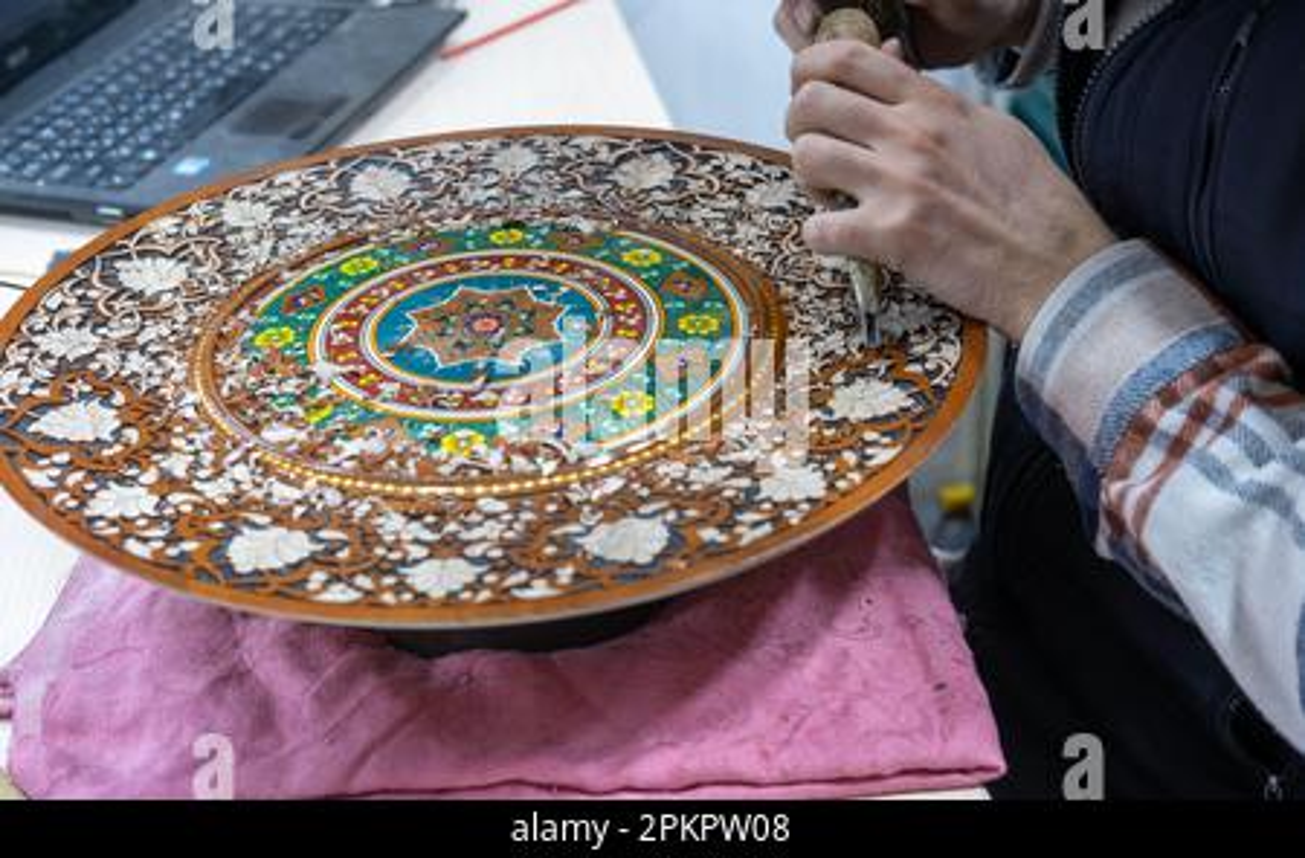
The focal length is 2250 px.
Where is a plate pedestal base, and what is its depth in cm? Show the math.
Location: (529, 636)
Endpoints: (392, 644), (665, 604)
Span in pixels = √((665 - 392)² + (644 - 604)²) = 276 px
Actual span ≈ 10.4 cm
Depth = focal length × actual span / span in pixels = 2250 × 10.4 / 276 = 84.8 cm
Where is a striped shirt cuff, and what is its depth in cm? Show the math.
Location: (1112, 355)
Endpoints: (1051, 444), (1173, 265)
Span in pixels = √((1173 - 1051)² + (444 - 265)²) = 217 px
Actual span ≈ 8.7 cm
Depth = focal length × actual span / span in pixels = 2250 × 8.7 / 217 = 90.2 cm
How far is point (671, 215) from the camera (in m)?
1.021
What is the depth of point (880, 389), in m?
0.874
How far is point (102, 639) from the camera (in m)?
0.869
